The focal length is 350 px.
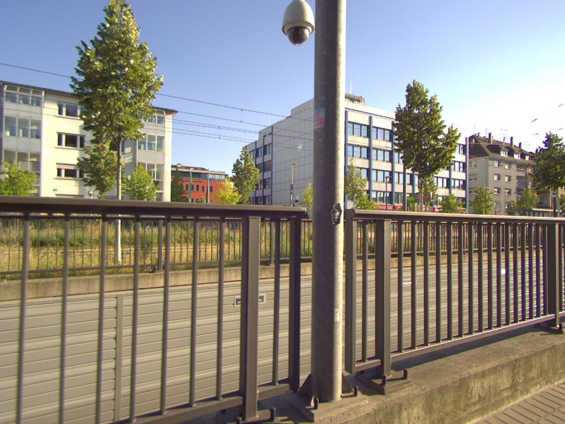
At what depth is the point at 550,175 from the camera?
1753cm

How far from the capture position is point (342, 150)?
1757 millimetres

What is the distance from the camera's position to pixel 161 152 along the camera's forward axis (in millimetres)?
38140

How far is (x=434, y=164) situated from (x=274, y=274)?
7.87 meters

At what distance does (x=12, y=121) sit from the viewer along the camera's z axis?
1274 inches

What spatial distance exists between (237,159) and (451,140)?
595 inches

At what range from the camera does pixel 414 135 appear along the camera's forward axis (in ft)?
43.1

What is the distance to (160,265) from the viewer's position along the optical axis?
6.69 meters

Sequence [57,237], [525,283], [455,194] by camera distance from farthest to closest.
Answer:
[455,194] > [57,237] > [525,283]

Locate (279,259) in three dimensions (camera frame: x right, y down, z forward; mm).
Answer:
(-75, 1143, 8619)

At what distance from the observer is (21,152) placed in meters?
32.7

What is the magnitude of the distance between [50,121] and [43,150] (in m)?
2.93

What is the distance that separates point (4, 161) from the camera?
91.7ft

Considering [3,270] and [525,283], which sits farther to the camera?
[3,270]

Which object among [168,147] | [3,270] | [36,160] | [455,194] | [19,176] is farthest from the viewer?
[455,194]

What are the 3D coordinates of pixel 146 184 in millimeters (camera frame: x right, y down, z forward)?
(-15386, -2991, 38702)

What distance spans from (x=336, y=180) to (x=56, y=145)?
40.1 meters

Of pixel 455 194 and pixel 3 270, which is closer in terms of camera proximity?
pixel 3 270

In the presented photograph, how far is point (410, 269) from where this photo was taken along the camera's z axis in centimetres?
1002

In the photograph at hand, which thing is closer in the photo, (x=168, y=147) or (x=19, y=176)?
(x=19, y=176)

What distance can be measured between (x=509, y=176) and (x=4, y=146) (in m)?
89.2

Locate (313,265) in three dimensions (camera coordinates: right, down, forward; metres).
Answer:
(0.72, 1.22, 8.26)

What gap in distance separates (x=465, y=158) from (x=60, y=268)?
84.6m
